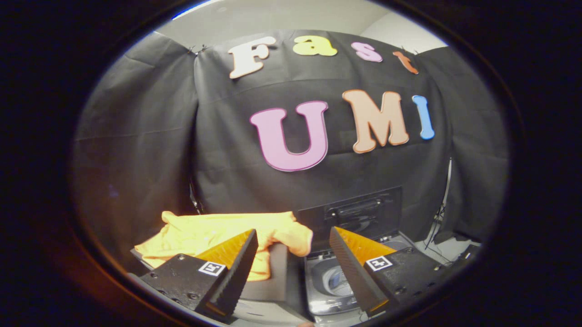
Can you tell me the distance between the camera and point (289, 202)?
2.018 ft

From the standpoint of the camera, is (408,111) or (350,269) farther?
(408,111)

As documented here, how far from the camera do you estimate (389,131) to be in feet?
1.79

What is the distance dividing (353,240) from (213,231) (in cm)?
29.4

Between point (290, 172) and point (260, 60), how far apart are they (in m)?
0.62

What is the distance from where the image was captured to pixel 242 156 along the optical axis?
585mm

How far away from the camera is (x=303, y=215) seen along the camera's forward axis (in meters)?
0.38

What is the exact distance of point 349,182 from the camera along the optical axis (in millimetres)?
604

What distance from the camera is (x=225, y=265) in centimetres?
6.9

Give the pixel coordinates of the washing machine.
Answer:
(334,281)

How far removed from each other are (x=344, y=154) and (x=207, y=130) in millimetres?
606

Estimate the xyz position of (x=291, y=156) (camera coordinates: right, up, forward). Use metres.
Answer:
(-0.014, 0.059, 0.586)

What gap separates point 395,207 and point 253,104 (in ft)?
2.25

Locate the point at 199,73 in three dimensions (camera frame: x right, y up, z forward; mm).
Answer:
(-503, 583, 493)

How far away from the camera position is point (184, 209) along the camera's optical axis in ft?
1.63

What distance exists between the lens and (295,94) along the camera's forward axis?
1.724 feet

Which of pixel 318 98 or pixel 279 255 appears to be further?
pixel 318 98

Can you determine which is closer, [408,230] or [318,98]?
[318,98]
